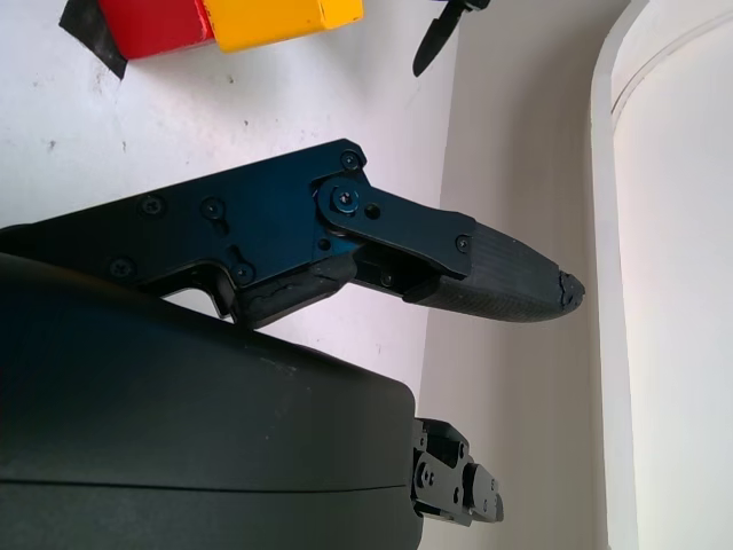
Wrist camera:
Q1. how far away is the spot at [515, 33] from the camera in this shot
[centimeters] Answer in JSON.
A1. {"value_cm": 104.0}

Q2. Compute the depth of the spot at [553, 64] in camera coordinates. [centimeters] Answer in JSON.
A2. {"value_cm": 102.1}

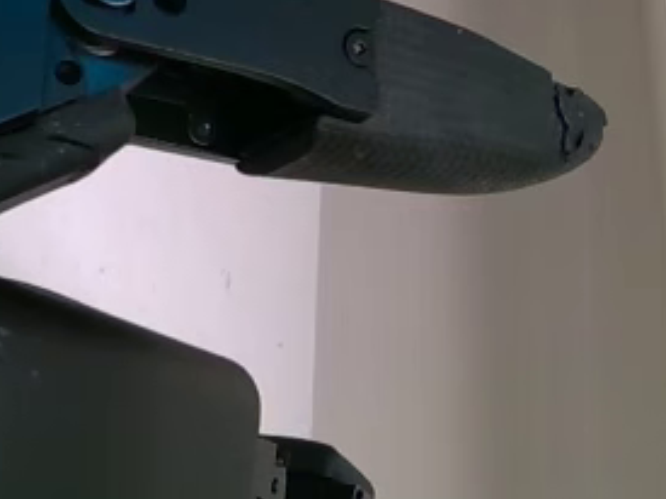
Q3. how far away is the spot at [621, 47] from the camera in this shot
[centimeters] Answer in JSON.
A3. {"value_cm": 85.4}

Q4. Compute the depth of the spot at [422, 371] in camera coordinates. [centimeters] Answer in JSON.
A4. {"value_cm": 78.5}

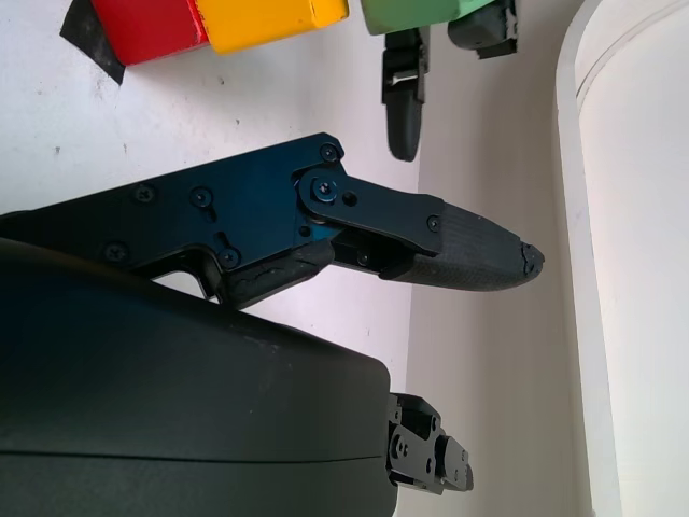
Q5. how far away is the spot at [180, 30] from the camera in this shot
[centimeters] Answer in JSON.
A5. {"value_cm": 17.5}

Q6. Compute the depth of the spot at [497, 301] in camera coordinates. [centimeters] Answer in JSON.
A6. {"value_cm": 78.3}

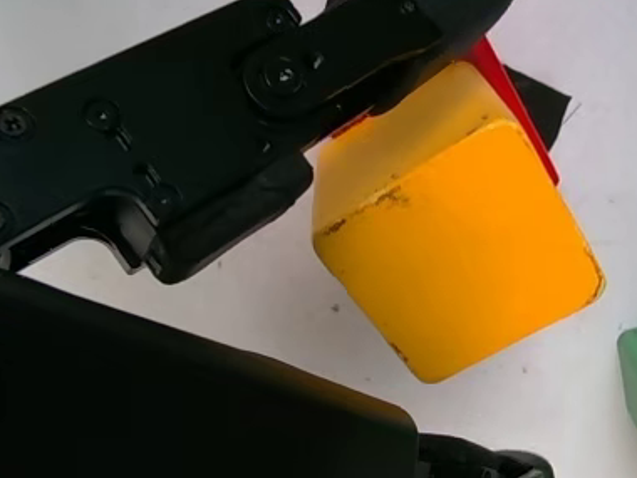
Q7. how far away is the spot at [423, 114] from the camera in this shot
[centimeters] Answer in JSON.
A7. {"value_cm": 14.3}

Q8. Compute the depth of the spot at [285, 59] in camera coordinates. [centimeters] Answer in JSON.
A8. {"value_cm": 9.1}

